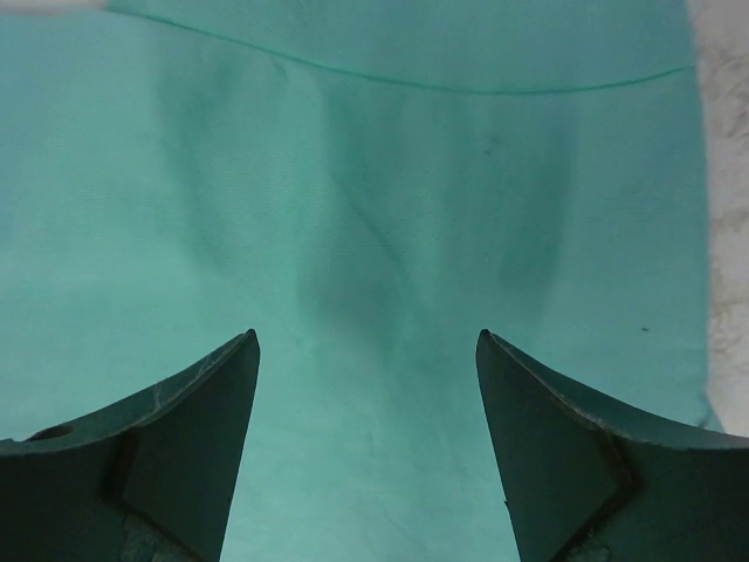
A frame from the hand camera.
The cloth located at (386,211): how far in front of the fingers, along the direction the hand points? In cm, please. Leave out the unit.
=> 4.8
